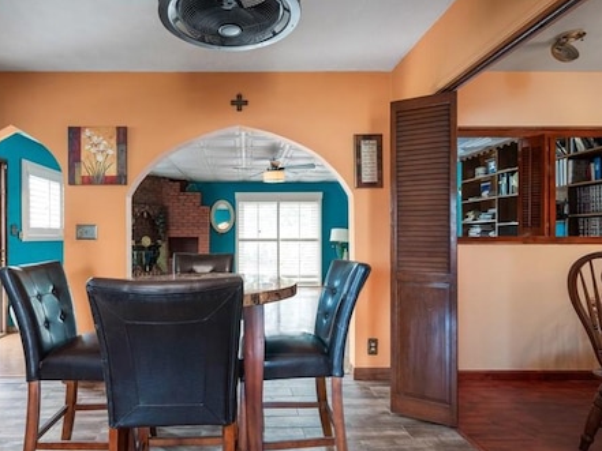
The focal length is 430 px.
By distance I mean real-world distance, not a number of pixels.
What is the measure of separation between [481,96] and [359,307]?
1.96 metres

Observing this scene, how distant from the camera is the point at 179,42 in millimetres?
2884

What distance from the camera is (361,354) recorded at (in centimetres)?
349

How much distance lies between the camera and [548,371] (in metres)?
3.68

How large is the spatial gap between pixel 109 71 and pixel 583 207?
13.8ft

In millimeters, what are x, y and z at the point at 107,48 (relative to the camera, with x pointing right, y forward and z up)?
(-1365, 2905, 1242)

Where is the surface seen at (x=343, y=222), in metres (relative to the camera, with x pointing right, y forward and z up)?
(0.89, 9.66, 0.04)

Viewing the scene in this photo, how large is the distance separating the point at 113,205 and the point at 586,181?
3995 mm

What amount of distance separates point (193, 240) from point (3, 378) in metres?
5.89

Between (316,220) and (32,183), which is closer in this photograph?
(32,183)

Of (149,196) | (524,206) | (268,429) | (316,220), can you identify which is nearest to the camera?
(268,429)

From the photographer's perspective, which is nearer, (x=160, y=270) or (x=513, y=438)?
(x=513, y=438)

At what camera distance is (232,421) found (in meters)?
1.43

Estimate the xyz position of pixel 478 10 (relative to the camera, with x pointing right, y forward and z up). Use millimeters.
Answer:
(893, 2375, 1101)

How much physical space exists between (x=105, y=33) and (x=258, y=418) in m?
2.52

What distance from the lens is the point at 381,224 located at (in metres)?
3.55

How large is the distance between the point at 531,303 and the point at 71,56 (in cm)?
406

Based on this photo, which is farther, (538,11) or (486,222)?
(486,222)

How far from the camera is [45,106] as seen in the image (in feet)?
10.6

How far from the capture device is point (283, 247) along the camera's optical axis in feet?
31.2

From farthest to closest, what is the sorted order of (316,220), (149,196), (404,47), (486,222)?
(316,220) > (149,196) > (486,222) > (404,47)

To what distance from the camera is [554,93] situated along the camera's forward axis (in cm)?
374

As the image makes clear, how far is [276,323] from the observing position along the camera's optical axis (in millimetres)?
5651
